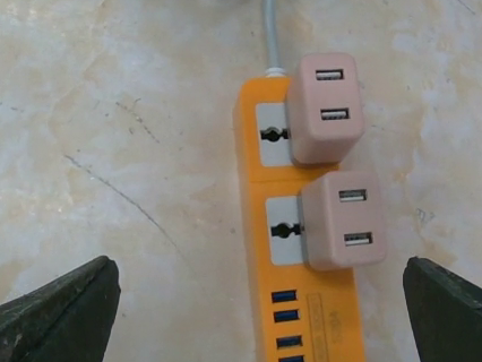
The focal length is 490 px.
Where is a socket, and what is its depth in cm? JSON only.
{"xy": [324, 103], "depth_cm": 20.6}
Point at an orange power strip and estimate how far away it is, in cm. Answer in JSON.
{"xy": [310, 354], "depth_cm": 23.3}
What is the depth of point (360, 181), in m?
0.203
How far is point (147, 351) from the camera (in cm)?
25.0
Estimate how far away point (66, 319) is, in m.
0.115
